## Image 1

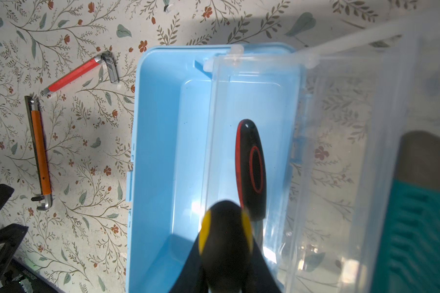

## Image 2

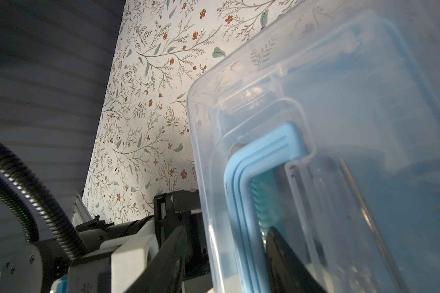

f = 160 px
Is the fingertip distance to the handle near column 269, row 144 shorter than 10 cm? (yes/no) Yes
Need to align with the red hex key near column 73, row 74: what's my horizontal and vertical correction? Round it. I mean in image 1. Left by 26 cm; up by 6 cm
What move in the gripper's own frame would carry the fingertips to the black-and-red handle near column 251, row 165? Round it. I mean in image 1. Right by 2 cm; up by 2 cm; forward by 3 cm
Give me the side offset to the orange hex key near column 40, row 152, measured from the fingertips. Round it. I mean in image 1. Left by 36 cm
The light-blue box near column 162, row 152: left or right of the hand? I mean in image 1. Left
